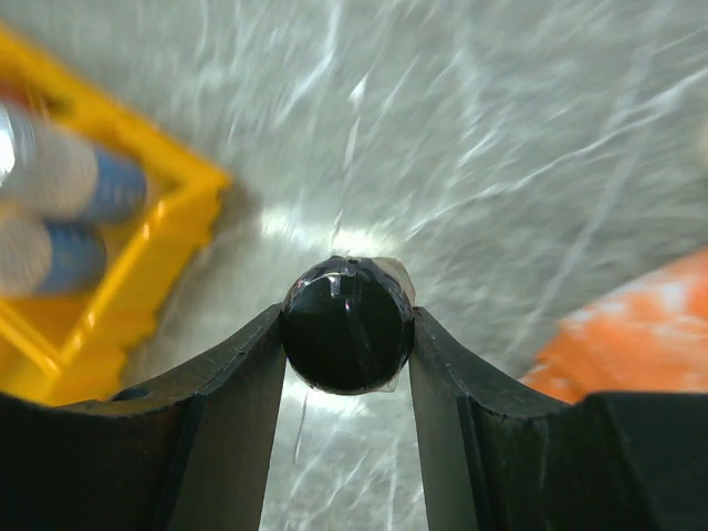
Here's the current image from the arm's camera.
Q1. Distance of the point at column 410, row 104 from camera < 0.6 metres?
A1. Yes.

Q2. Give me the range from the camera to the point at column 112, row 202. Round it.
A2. 32 centimetres.

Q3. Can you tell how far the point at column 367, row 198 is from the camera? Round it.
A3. 35 centimetres.

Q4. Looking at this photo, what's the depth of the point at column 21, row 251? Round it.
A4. 28 centimetres.

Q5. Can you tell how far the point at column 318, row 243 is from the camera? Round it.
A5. 36 centimetres.

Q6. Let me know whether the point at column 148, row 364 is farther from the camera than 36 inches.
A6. No.

